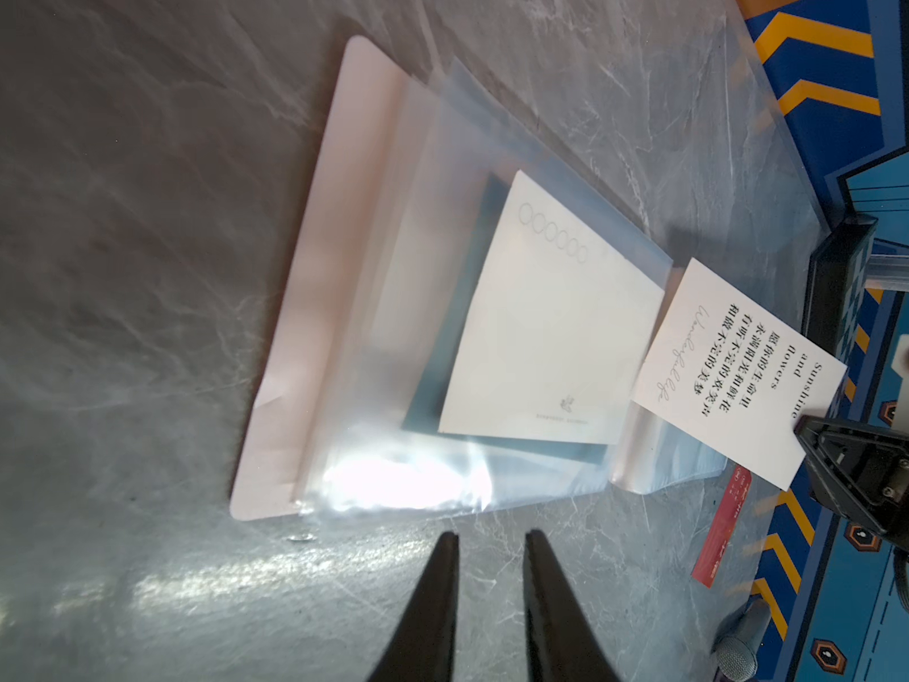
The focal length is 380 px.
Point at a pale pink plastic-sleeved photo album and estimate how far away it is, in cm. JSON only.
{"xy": [315, 308], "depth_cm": 12.5}
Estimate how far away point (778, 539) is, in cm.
69.9
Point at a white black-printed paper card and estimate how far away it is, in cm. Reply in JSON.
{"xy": [735, 379], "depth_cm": 25.5}
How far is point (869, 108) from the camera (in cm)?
36.1
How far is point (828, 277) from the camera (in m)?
0.488
